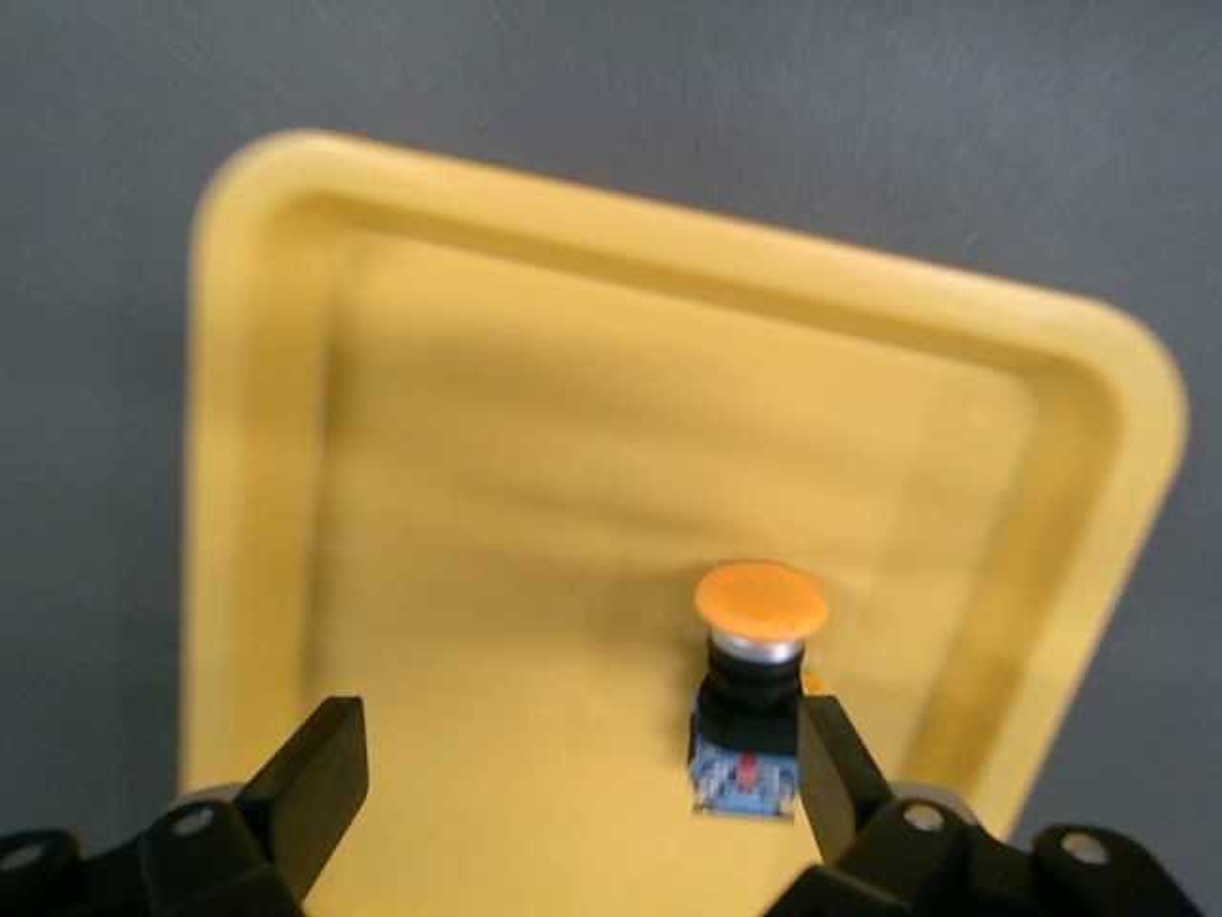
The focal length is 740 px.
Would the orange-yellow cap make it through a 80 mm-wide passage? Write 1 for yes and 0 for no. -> 1
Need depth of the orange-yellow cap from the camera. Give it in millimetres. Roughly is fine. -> Roughly 222 mm from the viewpoint.
